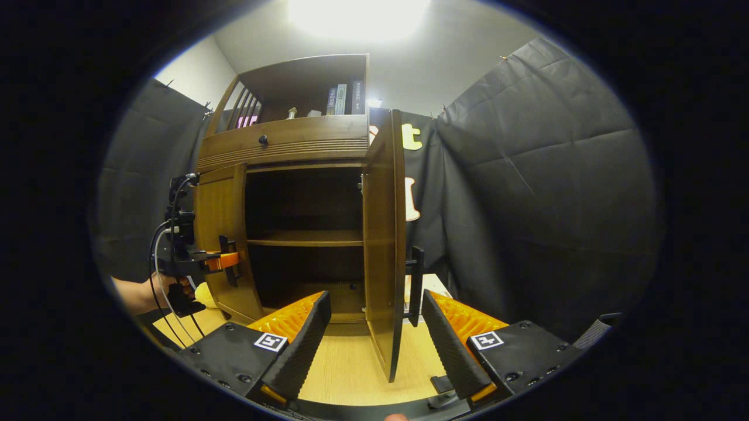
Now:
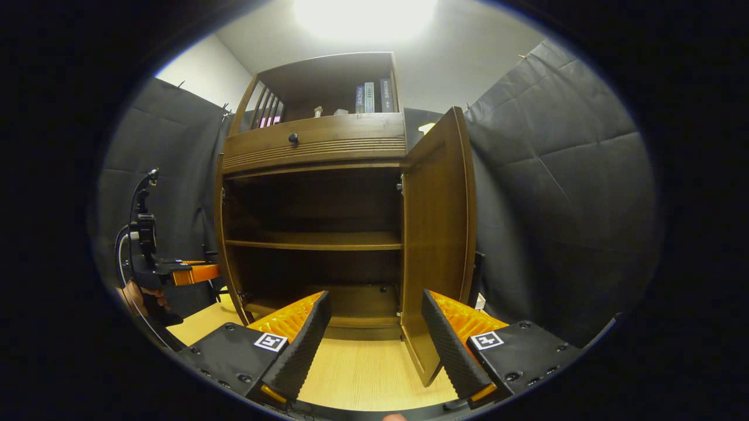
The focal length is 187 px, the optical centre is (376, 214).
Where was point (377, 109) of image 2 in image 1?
[347, 110]
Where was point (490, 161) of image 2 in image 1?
[461, 162]
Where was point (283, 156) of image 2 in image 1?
[253, 156]
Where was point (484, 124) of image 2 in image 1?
[458, 125]
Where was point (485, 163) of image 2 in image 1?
[457, 163]
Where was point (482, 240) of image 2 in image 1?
[453, 239]
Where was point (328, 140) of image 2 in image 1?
[295, 141]
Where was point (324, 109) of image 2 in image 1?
[298, 109]
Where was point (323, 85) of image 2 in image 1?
[299, 86]
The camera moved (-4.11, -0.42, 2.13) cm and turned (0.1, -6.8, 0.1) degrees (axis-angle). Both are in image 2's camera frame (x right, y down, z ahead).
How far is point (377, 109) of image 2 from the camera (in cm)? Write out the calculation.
Match in image 1: (347, 110)
Lens distortion: too large to triangulate
Depth by eye ≈ 57.8 cm
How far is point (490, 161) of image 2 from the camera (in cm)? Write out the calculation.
Match in image 1: (461, 162)
Lens distortion: too large to triangulate
Depth by eye ≈ 89.3 cm
